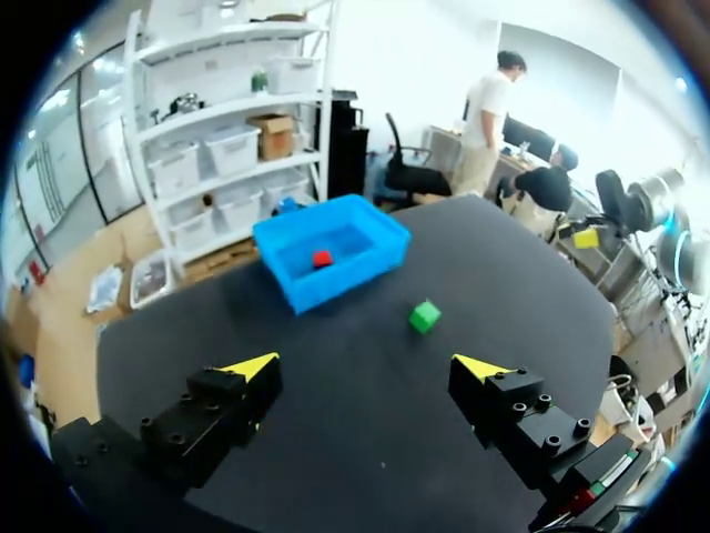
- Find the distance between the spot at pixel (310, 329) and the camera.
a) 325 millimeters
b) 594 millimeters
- a
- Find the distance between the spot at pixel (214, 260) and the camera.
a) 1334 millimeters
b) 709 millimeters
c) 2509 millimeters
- a
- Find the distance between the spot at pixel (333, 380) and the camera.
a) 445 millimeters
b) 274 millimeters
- b
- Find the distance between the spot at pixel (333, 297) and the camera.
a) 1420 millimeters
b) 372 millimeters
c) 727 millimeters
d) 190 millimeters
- b
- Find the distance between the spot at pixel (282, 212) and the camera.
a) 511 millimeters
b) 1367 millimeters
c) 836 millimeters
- b
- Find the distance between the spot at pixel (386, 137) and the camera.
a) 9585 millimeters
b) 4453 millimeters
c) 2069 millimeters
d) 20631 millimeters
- c
